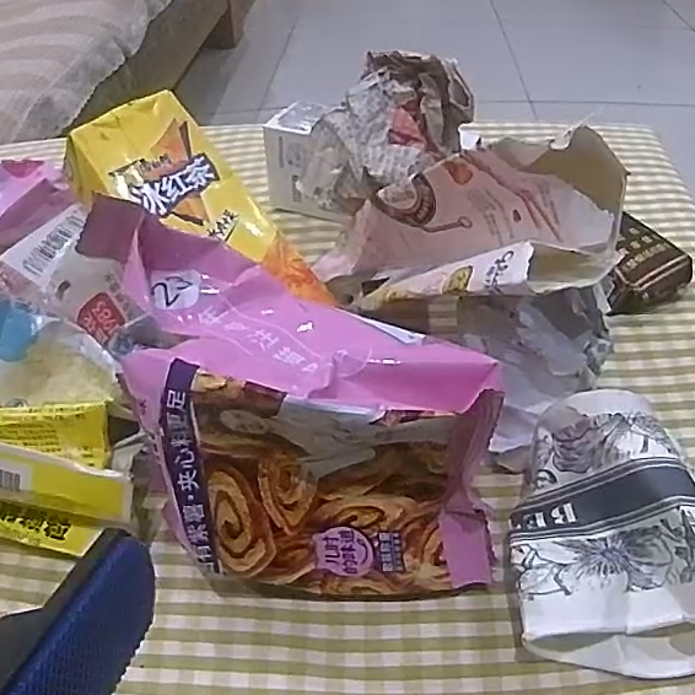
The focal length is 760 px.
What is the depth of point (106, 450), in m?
0.249
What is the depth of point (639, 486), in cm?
22.6
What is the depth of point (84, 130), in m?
0.292
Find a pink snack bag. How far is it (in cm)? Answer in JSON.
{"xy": [319, 442], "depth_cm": 20.9}
